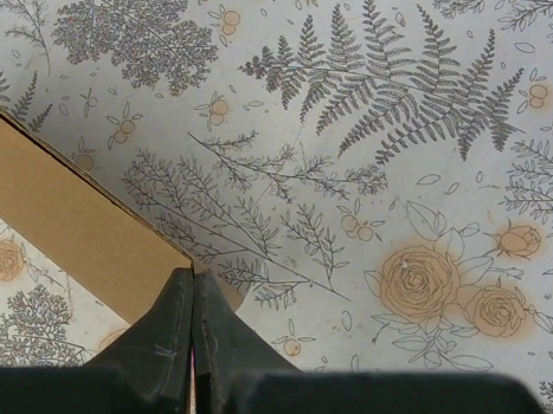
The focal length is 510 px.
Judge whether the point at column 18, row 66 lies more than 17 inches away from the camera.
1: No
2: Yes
1
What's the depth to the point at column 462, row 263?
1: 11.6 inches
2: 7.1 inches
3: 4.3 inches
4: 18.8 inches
1
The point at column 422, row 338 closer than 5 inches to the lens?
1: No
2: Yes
1
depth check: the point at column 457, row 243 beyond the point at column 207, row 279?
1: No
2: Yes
2
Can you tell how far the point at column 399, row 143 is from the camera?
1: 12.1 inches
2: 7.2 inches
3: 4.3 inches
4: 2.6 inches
1
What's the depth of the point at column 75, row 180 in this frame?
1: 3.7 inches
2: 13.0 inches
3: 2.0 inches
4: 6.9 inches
4
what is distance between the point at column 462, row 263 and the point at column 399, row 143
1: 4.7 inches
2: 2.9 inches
2
